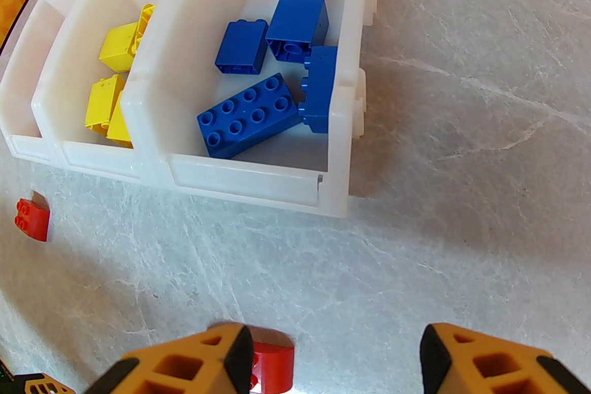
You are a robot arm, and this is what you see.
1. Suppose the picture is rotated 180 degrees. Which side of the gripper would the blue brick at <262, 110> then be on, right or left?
right
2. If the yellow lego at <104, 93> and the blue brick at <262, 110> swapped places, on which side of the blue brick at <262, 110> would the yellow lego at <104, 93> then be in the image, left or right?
right
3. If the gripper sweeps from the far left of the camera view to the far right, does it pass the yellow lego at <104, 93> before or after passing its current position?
before
